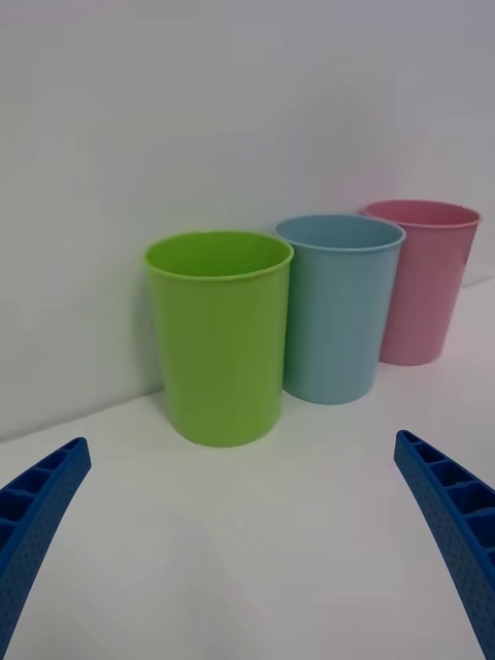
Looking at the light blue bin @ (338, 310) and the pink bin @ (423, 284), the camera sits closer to the light blue bin.
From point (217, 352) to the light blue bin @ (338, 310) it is 16 cm.
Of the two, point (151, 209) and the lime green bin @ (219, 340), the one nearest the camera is the lime green bin @ (219, 340).
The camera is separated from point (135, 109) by 43 cm.
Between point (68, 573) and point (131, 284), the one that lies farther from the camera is point (131, 284).
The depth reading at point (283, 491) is 44 cm.
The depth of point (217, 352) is 42 cm.
